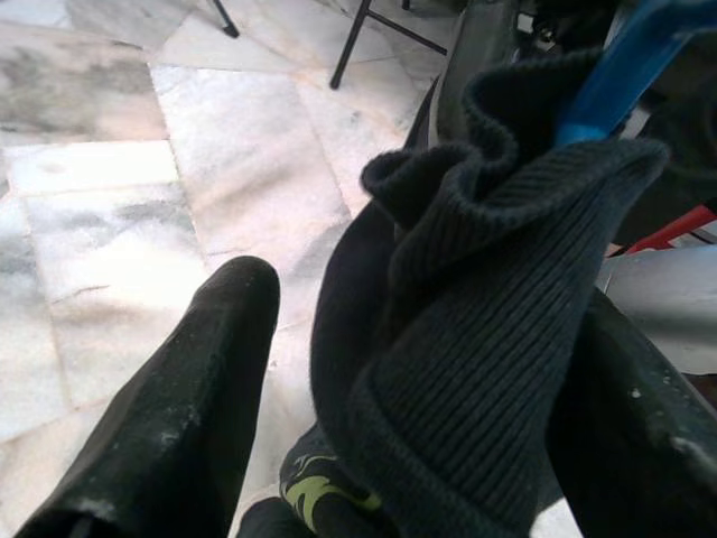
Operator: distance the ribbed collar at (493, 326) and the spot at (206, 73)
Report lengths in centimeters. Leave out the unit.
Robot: 115.5
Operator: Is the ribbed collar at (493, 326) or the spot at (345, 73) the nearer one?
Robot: ribbed collar at (493, 326)
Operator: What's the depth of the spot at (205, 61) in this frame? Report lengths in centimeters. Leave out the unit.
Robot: 106.0
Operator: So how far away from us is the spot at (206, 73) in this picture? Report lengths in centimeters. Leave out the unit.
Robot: 104.4
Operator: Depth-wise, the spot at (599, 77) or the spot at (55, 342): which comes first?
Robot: spot at (599, 77)
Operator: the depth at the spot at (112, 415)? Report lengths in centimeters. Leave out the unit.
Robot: 6.2
